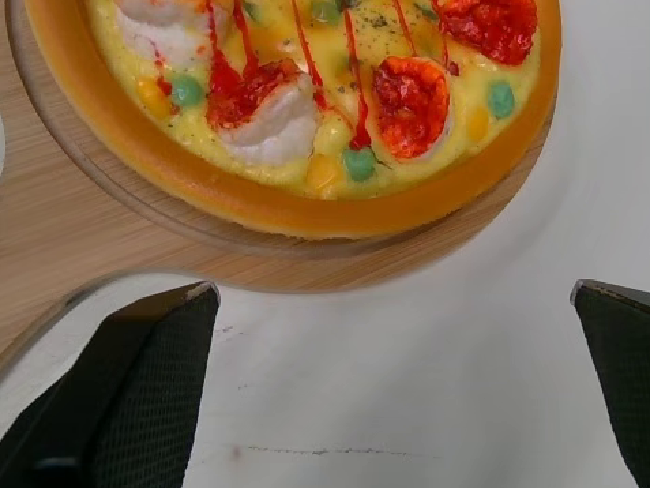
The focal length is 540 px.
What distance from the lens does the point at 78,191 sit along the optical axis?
0.154 metres

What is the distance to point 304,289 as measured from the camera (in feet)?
0.536

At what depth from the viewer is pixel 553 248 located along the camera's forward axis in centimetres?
19.5

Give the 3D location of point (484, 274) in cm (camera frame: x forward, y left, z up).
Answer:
(18.7, -5.7, -1.1)

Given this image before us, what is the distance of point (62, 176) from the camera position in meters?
0.154

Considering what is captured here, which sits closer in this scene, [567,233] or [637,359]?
[637,359]

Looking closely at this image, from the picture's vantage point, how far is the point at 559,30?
0.178m

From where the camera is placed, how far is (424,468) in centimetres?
16.9

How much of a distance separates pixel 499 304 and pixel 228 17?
127 millimetres

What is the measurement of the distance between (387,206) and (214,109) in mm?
52

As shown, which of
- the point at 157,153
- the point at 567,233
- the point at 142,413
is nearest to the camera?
the point at 142,413

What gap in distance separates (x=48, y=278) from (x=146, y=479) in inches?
3.68

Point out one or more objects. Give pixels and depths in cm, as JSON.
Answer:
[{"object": "pizza", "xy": [316, 53], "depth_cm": 15.2}]

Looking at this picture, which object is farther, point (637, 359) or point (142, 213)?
point (142, 213)

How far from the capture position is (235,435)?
160 mm

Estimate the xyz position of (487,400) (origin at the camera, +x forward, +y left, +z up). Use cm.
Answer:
(17.8, -5.5, -5.3)

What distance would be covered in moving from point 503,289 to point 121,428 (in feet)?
0.498

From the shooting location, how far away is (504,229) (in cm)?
19.3
